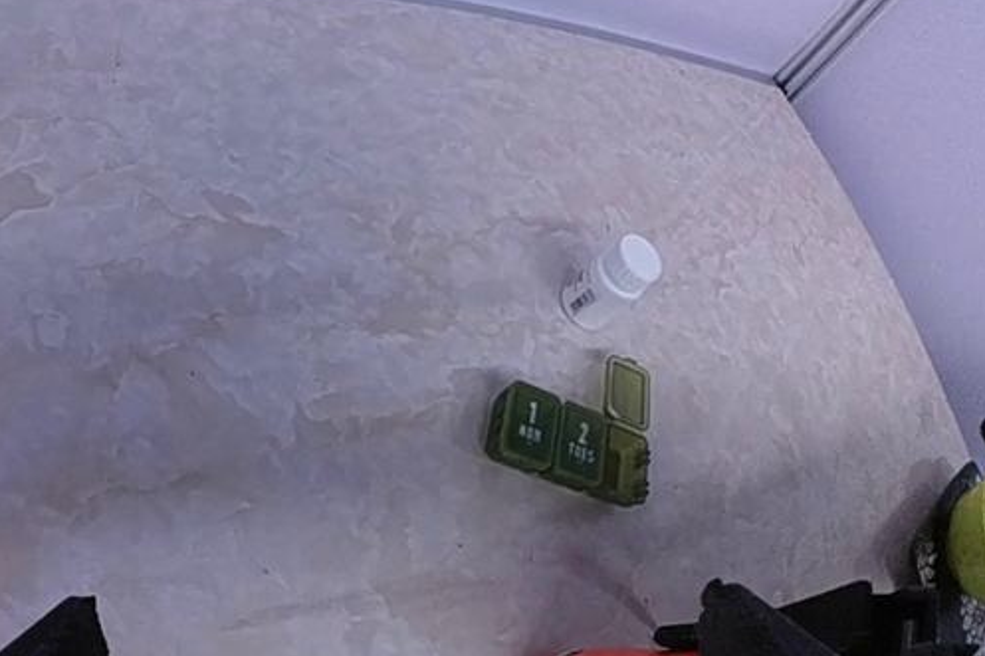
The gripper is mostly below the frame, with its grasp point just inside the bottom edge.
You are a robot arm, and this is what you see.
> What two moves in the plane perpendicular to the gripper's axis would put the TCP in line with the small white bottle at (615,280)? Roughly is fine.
right by 0.12 metres and down by 0.07 metres
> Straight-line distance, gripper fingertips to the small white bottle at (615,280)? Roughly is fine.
0.30 metres
